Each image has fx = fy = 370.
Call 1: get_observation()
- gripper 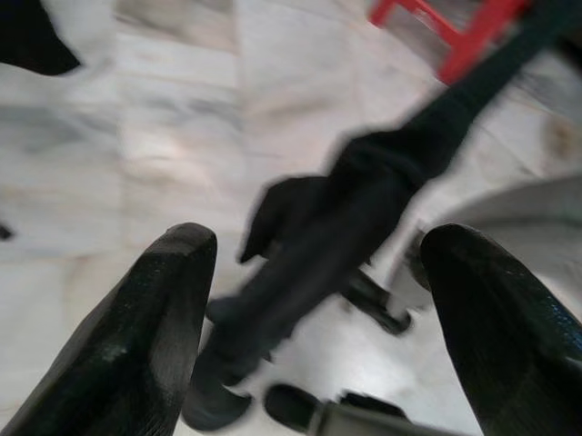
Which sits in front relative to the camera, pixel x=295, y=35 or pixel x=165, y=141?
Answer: Pixel x=165, y=141.
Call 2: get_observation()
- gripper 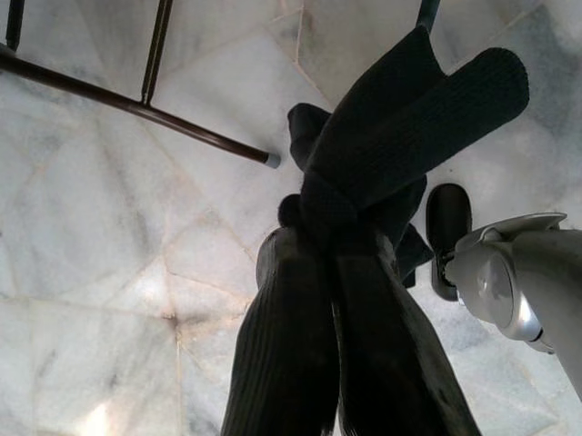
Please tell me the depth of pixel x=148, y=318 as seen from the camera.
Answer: Approx. 75.8 centimeters.
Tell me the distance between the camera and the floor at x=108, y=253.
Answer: Approx. 76.7 centimeters.
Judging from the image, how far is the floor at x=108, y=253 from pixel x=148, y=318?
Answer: Approx. 16.0 centimeters.
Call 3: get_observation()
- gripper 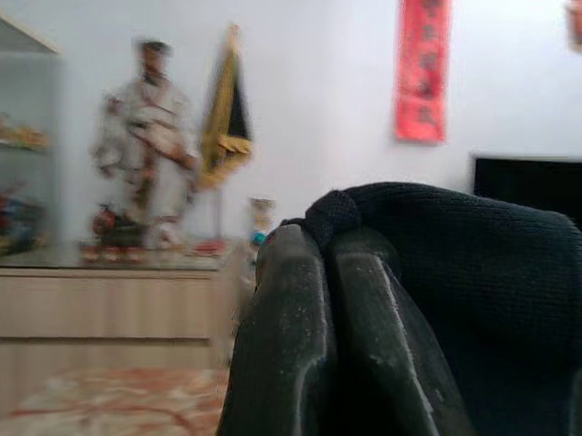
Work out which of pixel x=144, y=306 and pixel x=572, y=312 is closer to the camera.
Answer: Pixel x=572, y=312.
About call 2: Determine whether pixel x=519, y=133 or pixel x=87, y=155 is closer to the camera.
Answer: Pixel x=519, y=133.
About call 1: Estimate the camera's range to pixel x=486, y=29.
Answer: Approx. 93.6 centimeters.
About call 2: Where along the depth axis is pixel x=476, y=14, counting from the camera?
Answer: Approx. 57.6 centimeters.
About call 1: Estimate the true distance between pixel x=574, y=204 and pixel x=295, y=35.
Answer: Approx. 92.3 centimeters.
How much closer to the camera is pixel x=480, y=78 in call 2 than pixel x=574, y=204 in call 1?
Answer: 22.6 centimeters.
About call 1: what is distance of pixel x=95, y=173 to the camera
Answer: Approx. 82.1 centimeters.
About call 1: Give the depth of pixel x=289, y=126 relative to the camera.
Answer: Approx. 92.6 centimeters.
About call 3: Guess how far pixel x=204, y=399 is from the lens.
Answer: Approx. 63.9 centimeters.
